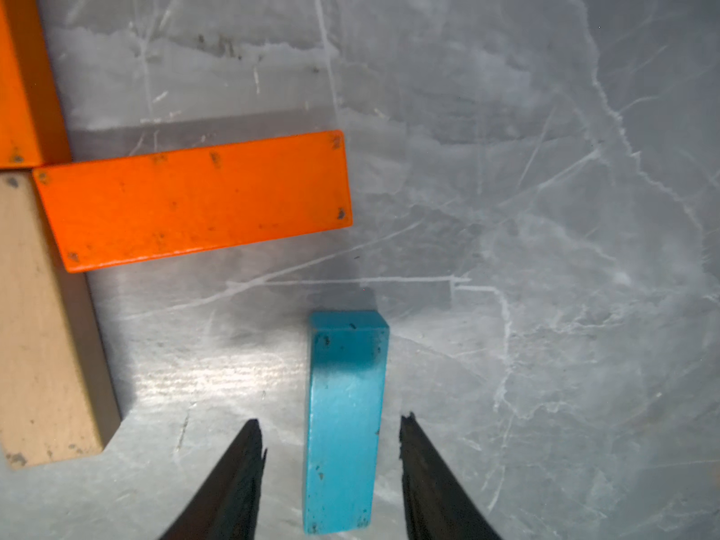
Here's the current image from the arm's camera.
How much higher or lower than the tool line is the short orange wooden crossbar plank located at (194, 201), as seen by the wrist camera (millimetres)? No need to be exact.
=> 62 mm up
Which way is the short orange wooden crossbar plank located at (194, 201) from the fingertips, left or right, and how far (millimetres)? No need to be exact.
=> 44 mm to the left
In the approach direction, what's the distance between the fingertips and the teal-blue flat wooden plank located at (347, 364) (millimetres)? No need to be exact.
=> Approximately 22 mm
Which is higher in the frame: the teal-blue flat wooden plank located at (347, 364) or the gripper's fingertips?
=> The teal-blue flat wooden plank located at (347, 364)
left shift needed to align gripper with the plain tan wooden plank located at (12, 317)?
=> Yes
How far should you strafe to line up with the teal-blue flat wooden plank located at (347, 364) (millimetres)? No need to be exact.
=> 5 mm to the right
